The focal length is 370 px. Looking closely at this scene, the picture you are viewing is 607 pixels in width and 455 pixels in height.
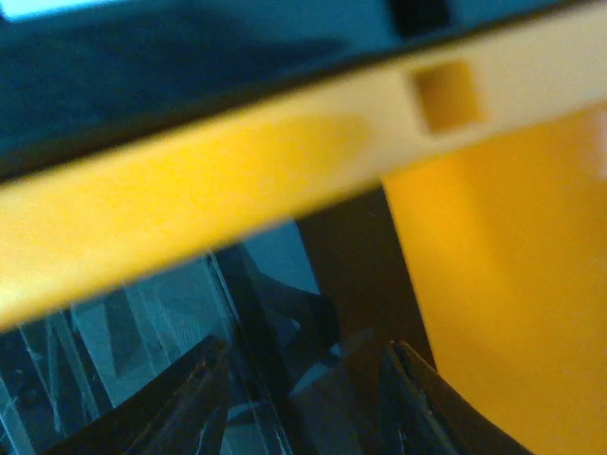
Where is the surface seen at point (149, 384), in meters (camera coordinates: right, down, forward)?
(-0.027, 0.027, 0.064)

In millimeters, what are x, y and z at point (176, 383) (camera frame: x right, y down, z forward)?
(-22, 28, 64)

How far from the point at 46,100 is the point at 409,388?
0.345 ft

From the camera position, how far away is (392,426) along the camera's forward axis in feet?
0.272

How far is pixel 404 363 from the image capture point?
0.076 meters

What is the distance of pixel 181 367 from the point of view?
0.070 meters

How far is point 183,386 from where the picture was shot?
0.064 metres

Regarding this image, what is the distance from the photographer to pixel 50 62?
9.0cm

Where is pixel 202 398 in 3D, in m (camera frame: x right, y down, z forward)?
(-0.020, 0.034, 0.072)

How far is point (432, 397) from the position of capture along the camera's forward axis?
6.2 centimetres

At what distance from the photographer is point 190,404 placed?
0.214 ft

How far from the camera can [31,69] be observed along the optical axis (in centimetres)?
8.8

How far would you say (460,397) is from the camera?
0.204ft
